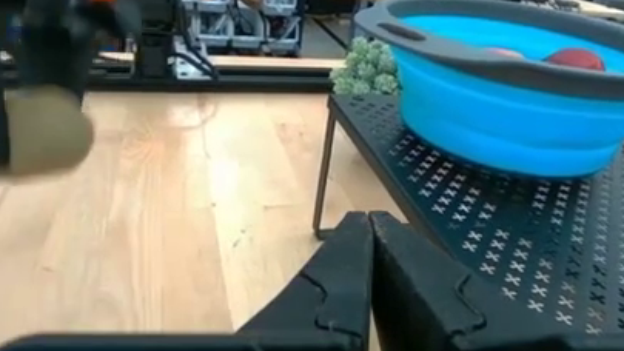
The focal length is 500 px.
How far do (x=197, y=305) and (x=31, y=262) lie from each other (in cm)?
13.9

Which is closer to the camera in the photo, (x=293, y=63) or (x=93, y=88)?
(x=93, y=88)

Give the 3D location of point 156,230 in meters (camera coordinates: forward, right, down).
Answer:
(0.445, -0.138, 0.048)

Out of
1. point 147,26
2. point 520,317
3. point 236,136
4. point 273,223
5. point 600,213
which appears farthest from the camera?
point 147,26

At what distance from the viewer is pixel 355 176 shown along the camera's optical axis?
1.865ft

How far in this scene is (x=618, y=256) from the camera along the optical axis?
244mm

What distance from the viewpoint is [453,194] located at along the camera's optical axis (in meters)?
0.280

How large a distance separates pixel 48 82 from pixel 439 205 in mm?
233

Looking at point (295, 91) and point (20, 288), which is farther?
point (295, 91)

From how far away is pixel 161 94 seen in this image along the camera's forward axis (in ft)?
2.339

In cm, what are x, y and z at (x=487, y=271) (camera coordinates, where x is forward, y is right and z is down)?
(22.3, 7.8, 4.3)

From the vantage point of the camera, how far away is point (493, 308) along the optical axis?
6.4 centimetres

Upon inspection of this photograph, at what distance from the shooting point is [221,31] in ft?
7.664

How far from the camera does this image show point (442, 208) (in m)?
0.266

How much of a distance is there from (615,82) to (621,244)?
85mm

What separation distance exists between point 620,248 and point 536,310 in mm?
82

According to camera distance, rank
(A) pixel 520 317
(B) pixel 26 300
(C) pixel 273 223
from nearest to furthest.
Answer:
(A) pixel 520 317, (B) pixel 26 300, (C) pixel 273 223

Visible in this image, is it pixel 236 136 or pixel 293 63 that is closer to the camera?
pixel 236 136

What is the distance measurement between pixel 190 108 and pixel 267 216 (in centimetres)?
26.8

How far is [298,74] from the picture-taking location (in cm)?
81.6

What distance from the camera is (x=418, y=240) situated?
90 millimetres

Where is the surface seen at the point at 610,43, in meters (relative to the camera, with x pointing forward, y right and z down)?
(0.357, 0.221, -0.097)

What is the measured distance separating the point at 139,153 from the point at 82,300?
0.230m
